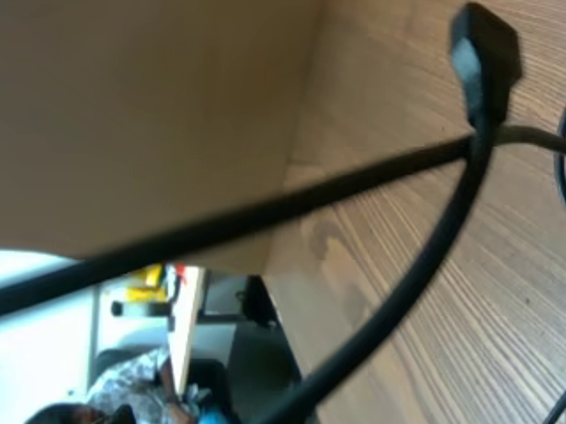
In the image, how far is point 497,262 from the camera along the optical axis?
0.370 m

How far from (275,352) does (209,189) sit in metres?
1.855

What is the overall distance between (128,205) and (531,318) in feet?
1.990

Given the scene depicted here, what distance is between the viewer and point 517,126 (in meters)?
0.363

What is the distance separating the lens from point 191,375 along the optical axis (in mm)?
2496

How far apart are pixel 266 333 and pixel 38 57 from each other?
2.037 meters

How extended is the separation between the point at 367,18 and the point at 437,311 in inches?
13.17

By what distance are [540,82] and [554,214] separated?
0.086 meters

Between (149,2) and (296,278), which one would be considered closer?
(149,2)

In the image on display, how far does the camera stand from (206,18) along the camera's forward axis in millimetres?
730

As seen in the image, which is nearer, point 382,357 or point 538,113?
point 538,113

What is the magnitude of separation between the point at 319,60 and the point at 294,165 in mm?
147

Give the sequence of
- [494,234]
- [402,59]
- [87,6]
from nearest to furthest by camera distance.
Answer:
[494,234] < [402,59] < [87,6]

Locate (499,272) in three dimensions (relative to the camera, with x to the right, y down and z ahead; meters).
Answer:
(0.146, 0.041, 0.369)

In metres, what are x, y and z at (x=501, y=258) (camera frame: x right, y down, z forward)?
(0.147, 0.031, 0.368)

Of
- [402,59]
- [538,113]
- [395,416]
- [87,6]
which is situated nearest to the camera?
[538,113]

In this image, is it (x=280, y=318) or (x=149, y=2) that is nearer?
(x=149, y=2)

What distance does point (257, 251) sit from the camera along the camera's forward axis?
89.3 cm

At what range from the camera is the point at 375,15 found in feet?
1.940

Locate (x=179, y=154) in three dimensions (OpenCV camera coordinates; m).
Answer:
(-0.134, -0.076, 0.799)

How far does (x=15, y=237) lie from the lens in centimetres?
80.9

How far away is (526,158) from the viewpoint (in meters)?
0.353

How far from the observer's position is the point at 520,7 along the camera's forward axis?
370mm
